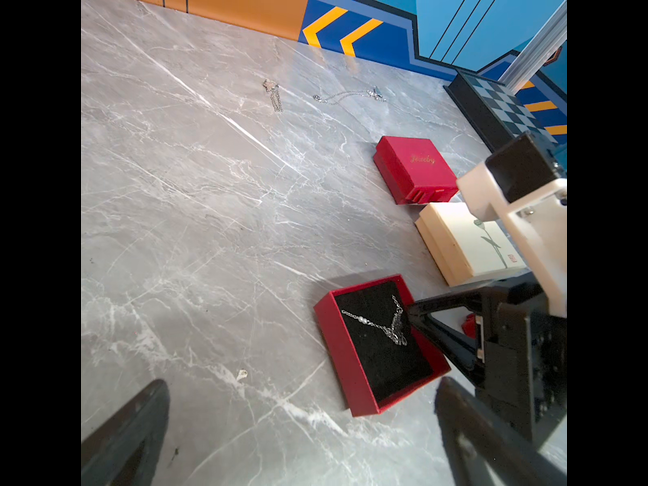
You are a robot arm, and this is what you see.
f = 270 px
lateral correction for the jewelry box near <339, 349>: Right by 3 centimetres
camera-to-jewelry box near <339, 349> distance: 21 centimetres
